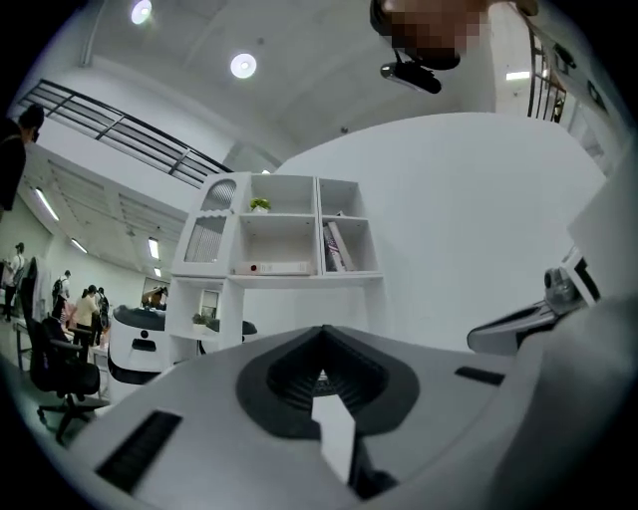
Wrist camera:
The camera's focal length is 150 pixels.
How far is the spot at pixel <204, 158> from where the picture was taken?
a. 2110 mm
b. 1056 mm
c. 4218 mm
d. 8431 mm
a

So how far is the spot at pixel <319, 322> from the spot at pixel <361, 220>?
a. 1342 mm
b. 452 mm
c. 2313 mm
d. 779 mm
d

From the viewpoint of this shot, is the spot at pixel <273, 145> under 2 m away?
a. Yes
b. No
b

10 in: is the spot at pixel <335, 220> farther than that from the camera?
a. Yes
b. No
a

